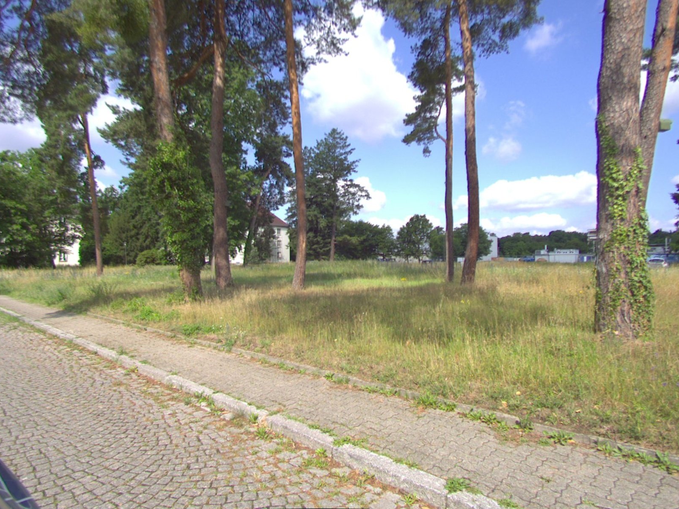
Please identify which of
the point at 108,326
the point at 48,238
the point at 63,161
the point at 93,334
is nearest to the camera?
the point at 93,334

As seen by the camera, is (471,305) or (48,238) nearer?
(471,305)

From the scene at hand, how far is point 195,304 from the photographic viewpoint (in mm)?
11281

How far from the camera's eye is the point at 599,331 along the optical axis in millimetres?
5631

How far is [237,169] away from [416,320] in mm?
43351

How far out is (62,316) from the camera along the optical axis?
39.7 ft

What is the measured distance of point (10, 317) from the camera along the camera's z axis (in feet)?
39.9

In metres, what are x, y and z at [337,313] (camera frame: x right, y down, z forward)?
(-0.06, 1.22, 9.06)

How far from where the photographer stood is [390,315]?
29.4 ft

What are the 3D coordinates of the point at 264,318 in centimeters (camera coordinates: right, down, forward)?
(-154, 127, 856)

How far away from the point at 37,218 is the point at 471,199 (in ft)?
201

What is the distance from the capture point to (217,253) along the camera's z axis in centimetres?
1830

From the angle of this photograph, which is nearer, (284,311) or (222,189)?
(284,311)

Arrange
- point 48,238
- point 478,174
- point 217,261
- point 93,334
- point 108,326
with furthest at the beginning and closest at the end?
1. point 48,238
2. point 217,261
3. point 478,174
4. point 108,326
5. point 93,334

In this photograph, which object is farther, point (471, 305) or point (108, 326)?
point (108, 326)

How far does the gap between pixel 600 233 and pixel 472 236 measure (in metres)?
11.8

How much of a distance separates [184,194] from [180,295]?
4.62 meters

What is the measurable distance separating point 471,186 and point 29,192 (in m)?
62.1

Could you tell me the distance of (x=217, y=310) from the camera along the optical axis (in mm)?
9732

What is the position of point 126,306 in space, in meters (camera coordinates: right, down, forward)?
(-6.21, 1.46, 12.09)

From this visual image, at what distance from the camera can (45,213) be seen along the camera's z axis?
189 ft

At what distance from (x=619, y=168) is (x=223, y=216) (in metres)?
15.6

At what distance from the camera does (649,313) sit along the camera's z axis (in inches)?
213
